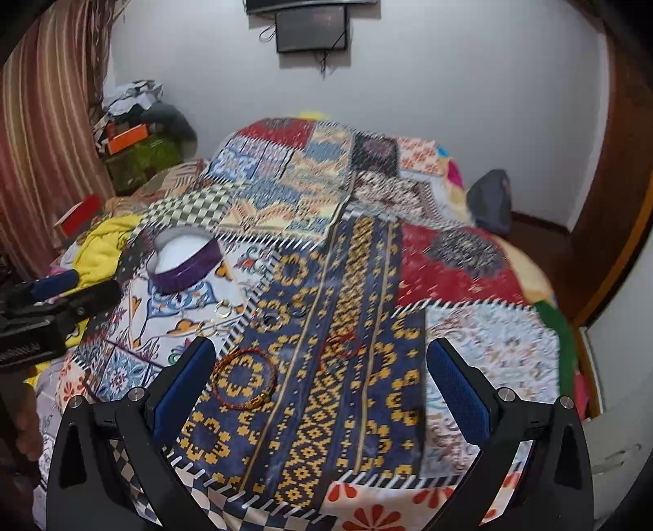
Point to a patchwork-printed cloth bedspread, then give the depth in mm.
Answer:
[367, 286], 282 mm

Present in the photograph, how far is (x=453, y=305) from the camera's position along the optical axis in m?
0.208

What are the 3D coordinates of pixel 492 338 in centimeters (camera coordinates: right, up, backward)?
(13.6, -5.4, -15.7)

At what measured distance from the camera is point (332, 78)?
3.675ft

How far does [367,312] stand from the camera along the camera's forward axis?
0.847ft

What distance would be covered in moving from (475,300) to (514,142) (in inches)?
63.32

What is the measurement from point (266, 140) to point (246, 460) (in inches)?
30.52

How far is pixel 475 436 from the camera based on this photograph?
0.199 feet

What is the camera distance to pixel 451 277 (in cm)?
23.4

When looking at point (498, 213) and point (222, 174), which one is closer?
point (222, 174)

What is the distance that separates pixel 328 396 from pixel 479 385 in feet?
0.473

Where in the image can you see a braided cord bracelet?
[244,380]

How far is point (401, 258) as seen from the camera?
11.61 inches

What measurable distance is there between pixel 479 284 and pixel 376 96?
136.5 cm

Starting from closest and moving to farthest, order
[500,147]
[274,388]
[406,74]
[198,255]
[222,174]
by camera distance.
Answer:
[274,388]
[198,255]
[222,174]
[406,74]
[500,147]

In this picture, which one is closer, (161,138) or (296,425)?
(296,425)

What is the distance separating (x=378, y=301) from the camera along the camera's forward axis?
26.6 cm

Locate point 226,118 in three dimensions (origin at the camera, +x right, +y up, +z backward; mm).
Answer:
(-607, 1003, -1375)

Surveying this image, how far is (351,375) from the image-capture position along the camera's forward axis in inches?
7.94
